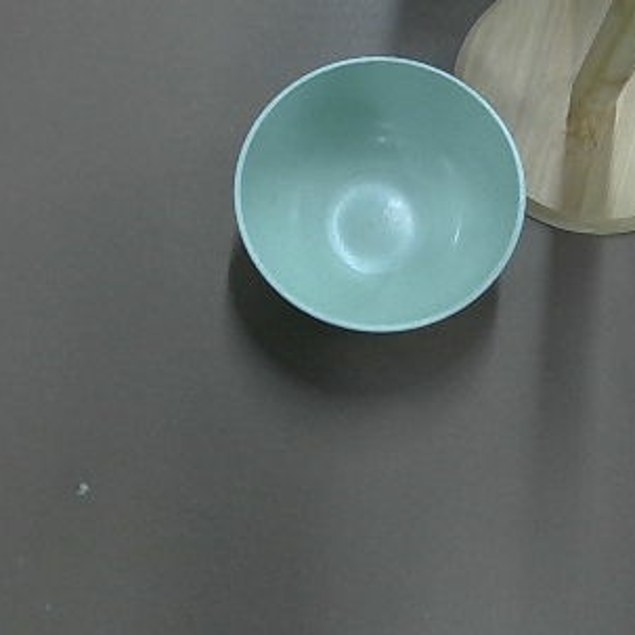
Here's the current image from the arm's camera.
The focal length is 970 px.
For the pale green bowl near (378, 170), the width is 134 millimeters.
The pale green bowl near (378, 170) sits 497 millimeters from the camera.
